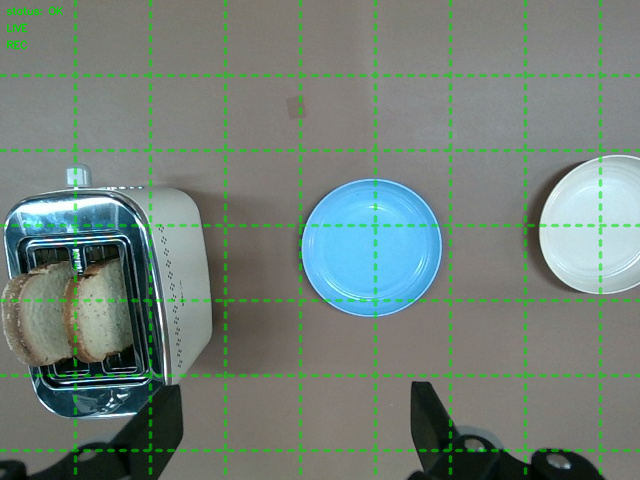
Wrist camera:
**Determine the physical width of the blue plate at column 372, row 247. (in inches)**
7.9 in.

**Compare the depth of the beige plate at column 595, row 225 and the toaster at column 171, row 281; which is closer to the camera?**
The toaster.

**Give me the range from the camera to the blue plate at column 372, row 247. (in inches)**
22.3 in.

